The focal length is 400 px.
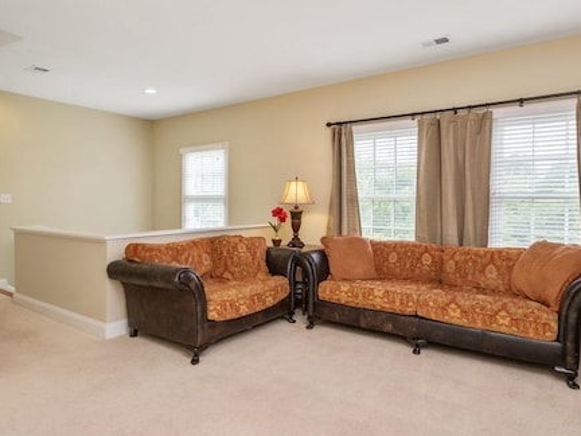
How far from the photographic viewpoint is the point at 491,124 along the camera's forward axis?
11.7ft

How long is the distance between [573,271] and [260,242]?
2575 millimetres

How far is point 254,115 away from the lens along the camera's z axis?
17.9 feet

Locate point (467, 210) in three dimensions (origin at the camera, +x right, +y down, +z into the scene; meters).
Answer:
(1.63, -0.07, 3.69)

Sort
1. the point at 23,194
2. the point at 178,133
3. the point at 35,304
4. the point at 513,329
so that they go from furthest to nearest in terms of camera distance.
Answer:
1. the point at 178,133
2. the point at 23,194
3. the point at 35,304
4. the point at 513,329

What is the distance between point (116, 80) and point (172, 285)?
2828 millimetres

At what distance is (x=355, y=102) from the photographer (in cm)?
453

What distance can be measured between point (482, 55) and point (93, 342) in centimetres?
427

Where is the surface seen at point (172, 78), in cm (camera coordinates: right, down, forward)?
(-132, -157, 452)

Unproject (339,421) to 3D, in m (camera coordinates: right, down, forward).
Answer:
(0.26, 1.08, 2.19)

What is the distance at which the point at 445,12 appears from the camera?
2881mm

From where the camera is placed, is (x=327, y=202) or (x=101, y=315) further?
(x=327, y=202)

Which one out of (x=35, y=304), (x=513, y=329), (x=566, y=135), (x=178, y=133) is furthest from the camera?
(x=178, y=133)

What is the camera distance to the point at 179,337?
315 cm

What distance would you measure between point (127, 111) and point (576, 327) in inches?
239

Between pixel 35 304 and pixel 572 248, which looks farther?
pixel 35 304

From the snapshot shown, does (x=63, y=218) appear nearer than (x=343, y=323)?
No

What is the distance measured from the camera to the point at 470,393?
2.50 metres

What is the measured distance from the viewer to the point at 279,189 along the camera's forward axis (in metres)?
5.27

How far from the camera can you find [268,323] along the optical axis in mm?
3912

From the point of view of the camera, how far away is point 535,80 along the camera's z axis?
341cm

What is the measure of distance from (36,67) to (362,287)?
3.95 meters

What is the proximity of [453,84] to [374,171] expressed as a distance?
3.88 feet
